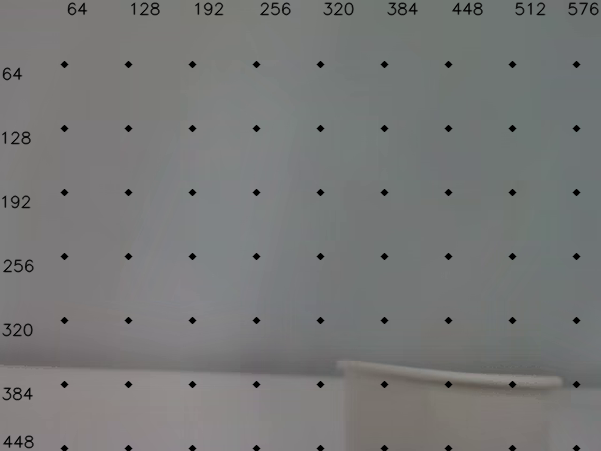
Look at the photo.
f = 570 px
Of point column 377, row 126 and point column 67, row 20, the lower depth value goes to point column 67, row 20.
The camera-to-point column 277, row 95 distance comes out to 37.6 cm.
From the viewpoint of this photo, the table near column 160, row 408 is 37.8 cm away.
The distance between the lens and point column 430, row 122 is 40.8 cm.
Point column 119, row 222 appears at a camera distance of 38.1 cm.
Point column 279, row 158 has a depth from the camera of 39.2 cm.
